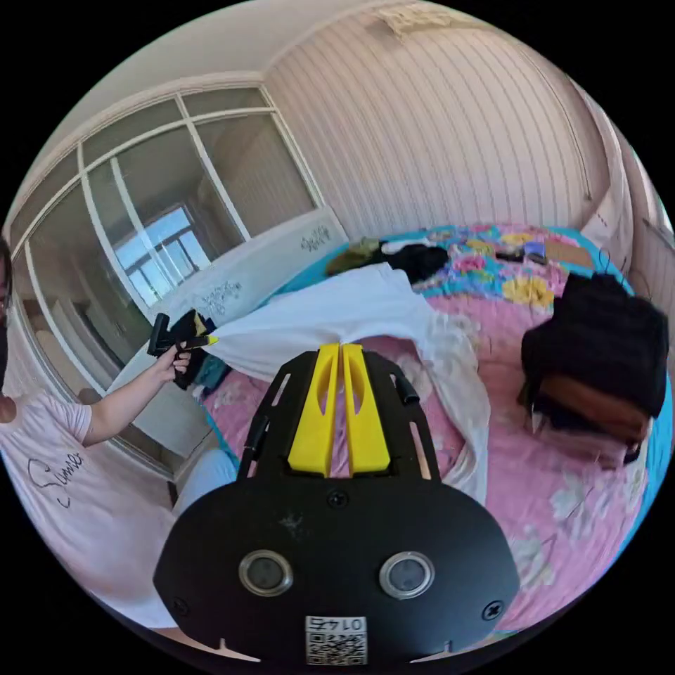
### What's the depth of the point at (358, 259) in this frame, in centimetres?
I'd estimate 154.4 centimetres.

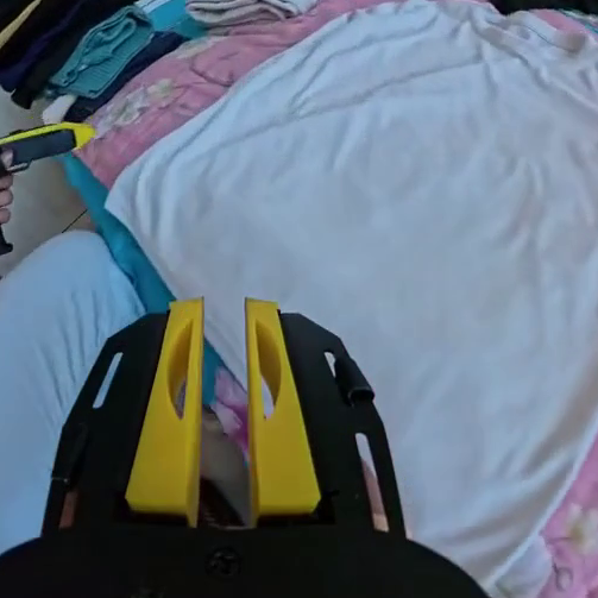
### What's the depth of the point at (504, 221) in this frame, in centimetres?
I'd estimate 31.4 centimetres.

